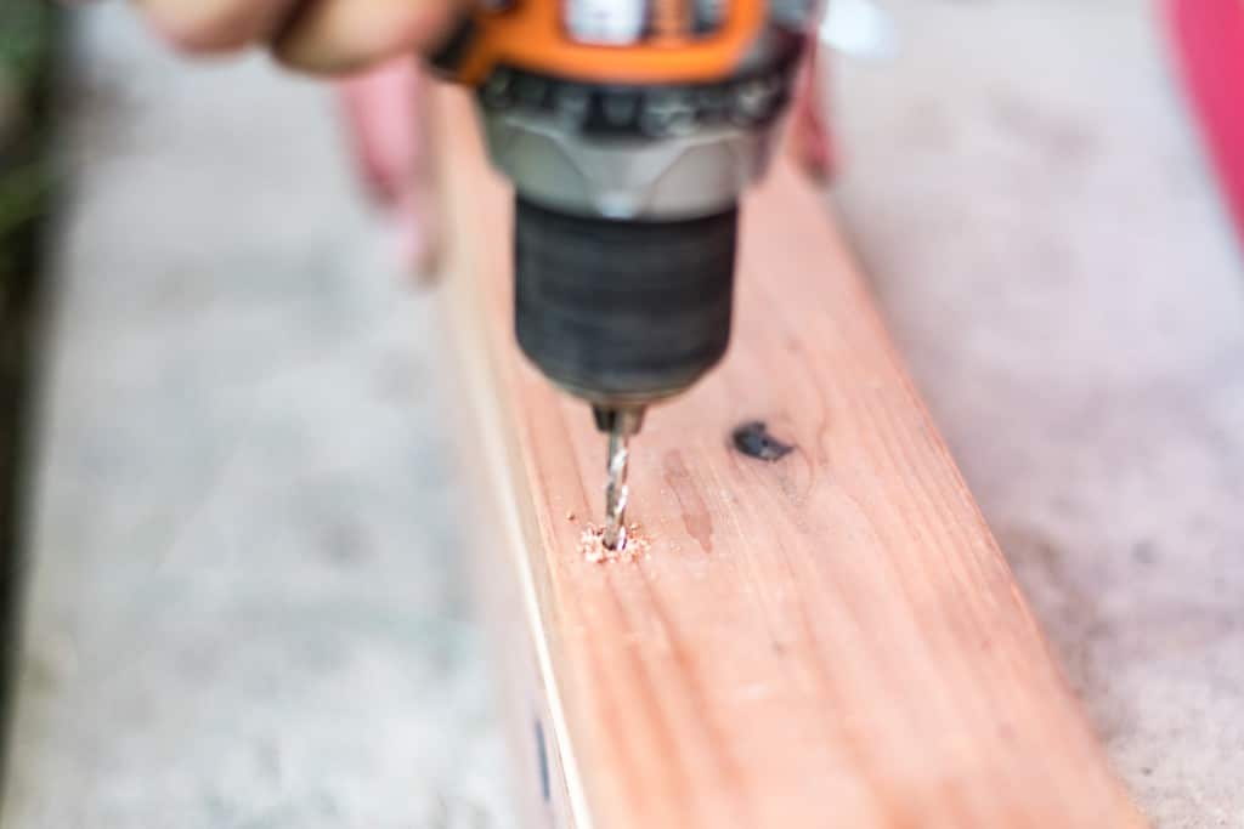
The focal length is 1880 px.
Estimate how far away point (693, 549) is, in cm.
38.9
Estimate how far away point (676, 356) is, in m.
0.35
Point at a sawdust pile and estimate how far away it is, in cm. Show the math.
Location: (611, 556)
Edge pixels: (578, 545), (651, 548)
Span in the image = √((651 - 578)² + (548 - 545)²) = 73 px
True span ≈ 1.5 cm
Distance = focal length · true span / span in the image = 1880 · 1.5 / 73 = 38.6 cm
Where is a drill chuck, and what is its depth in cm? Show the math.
Location: (622, 301)
Edge pixels: (515, 291), (729, 308)
Span in the image = √((729 - 515)² + (308 - 291)²) = 215 px
True span ≈ 4.0 cm
Distance = focal length · true span / span in the image = 1880 · 4.0 / 215 = 35.0 cm
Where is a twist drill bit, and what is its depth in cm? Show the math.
Location: (616, 487)
Edge pixels: (614, 550), (618, 418)
Span in the image = √((618 - 614)² + (550 - 418)²) = 132 px
True span ≈ 2.7 cm
Distance = focal length · true span / span in the image = 1880 · 2.7 / 132 = 38.5 cm
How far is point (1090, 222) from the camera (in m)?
0.58
